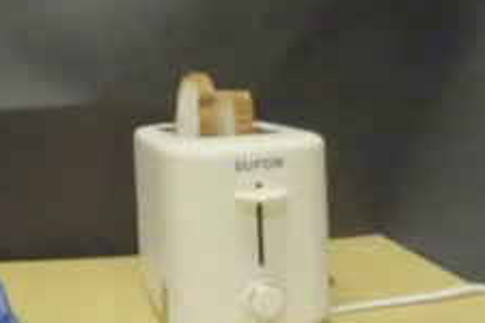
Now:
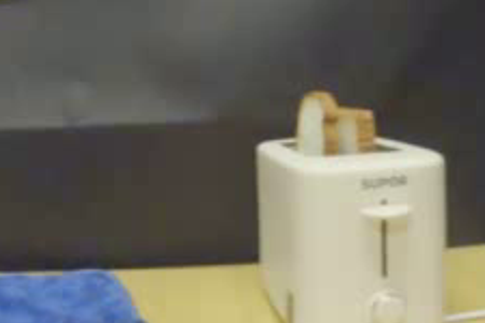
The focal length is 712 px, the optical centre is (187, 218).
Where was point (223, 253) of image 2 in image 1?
[101, 244]
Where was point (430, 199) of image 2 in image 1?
[308, 182]
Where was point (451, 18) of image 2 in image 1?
[340, 1]
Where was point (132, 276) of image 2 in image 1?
[5, 269]
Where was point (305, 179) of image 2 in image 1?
[177, 162]
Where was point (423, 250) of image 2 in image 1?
[303, 237]
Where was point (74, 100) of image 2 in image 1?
out of view
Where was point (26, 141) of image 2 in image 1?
out of view
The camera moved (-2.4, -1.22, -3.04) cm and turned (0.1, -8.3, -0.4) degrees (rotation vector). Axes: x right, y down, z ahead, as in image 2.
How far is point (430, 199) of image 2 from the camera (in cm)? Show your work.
Same point in image 1: (308, 182)
Lens distortion: too large to triangulate
Depth ≈ 52.1 cm
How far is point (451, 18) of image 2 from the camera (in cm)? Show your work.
Same point in image 1: (340, 1)
Lens distortion: too large to triangulate
Depth ≈ 69.9 cm
